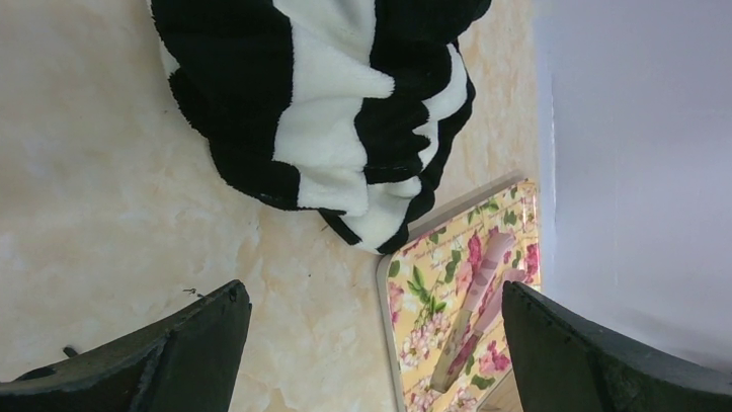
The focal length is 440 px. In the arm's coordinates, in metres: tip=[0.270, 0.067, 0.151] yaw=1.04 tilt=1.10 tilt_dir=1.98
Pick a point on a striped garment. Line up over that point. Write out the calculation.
Striped garment: at (324, 90)
Going straight down, the gripper lands at: (183, 257)
Offset right in the picture ≈ 0.033 m
Offset up in the picture ≈ 0.083 m
Picture right, in the arm's axes = (cos(yaw), sin(yaw)) = (cos(1.04), sin(1.04)) = (0.506, 0.862)
Picture up, in the arm's axes = (-sin(yaw), cos(yaw)) = (-0.862, 0.506)
Move = offset right × picture right + offset up × picture up = 0.033 × (0.506, 0.862) + 0.083 × (-0.862, 0.506) = (-0.055, 0.070) m
New position = tip + move = (0.270, 0.067) + (-0.055, 0.070) = (0.215, 0.137) m
Distance to move = √((-0.055)² + 0.070²) = 0.089 m
Lined up already (within 0.02 m)? 0.089 ≥ 0.02, so no
